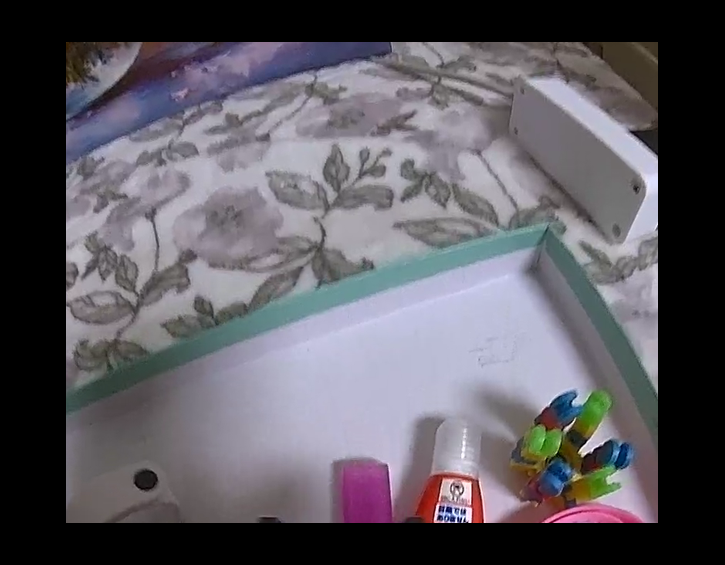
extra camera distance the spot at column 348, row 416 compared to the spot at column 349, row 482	1.1 in.
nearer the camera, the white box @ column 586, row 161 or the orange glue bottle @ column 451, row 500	The orange glue bottle.
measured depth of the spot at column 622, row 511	5.7 in.
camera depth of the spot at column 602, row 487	5.3 in.
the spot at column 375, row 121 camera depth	12.9 in.
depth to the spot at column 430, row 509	6.0 in.
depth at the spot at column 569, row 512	6.0 in.
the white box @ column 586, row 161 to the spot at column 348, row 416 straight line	7.5 in.
